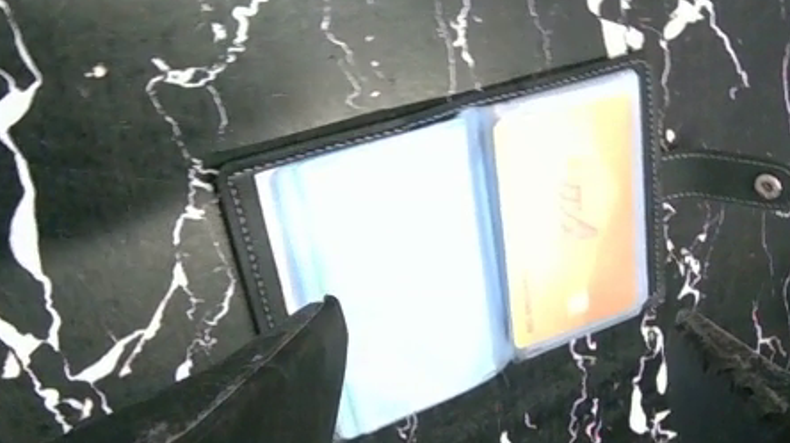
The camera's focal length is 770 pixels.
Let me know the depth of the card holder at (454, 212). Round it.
25 centimetres
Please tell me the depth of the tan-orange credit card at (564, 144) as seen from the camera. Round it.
26 centimetres
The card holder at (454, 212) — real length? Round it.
15 centimetres
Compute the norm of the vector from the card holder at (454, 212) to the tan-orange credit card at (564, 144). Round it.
5 centimetres
